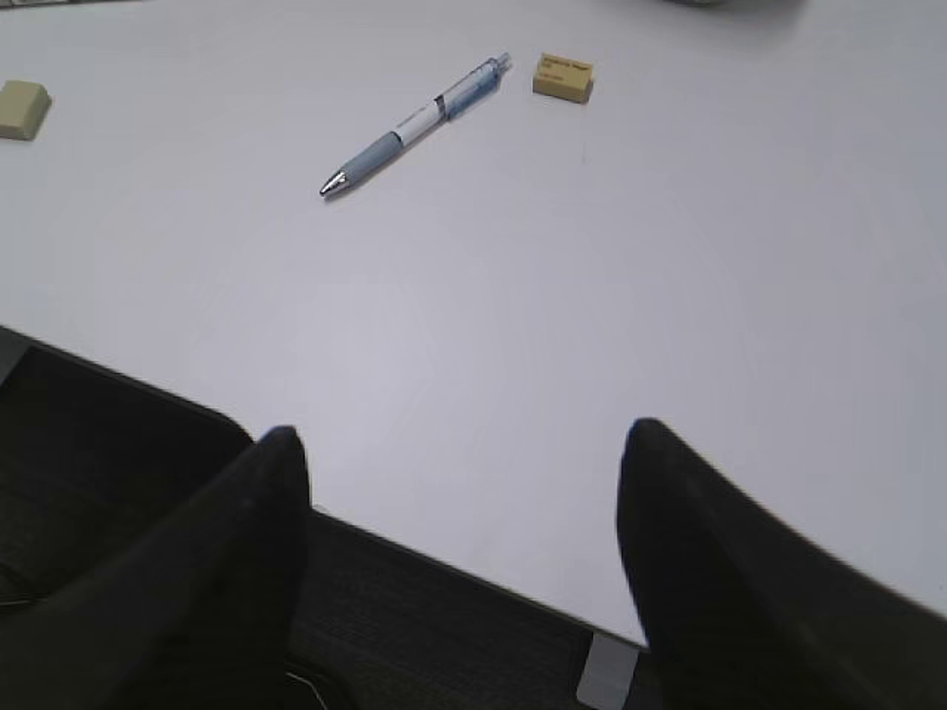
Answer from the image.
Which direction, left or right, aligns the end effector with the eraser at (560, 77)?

Right.

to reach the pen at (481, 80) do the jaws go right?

Yes.

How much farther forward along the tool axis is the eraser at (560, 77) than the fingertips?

34.7 cm.

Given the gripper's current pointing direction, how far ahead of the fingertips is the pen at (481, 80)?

34.8 cm.

